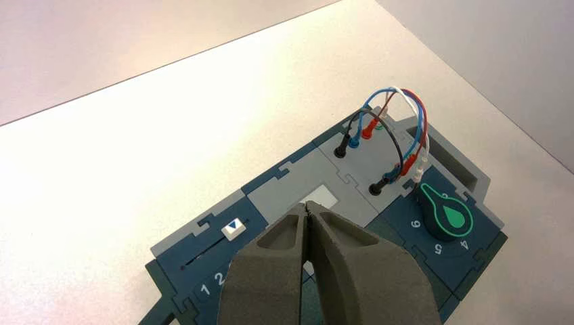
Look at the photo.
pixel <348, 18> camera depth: 0.587 m
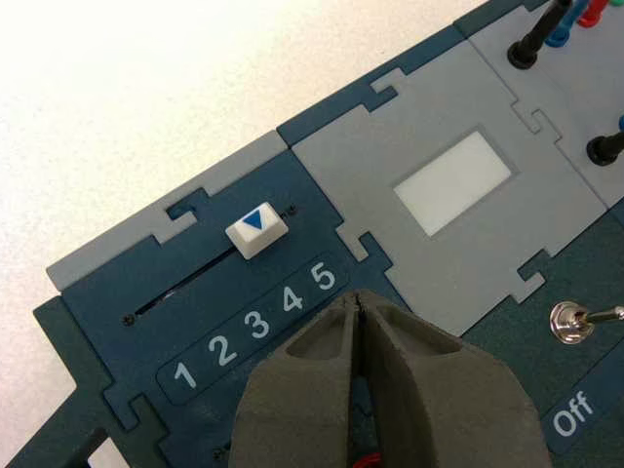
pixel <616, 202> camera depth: 0.178 m
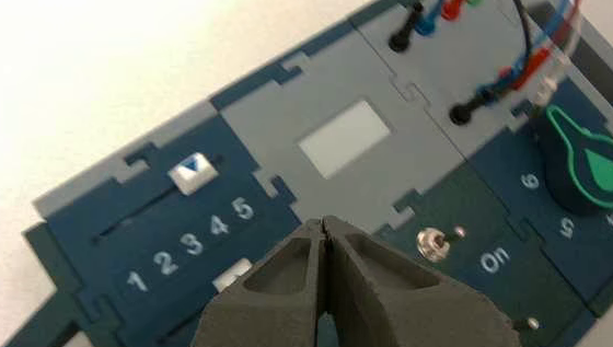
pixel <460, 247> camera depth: 0.253 m
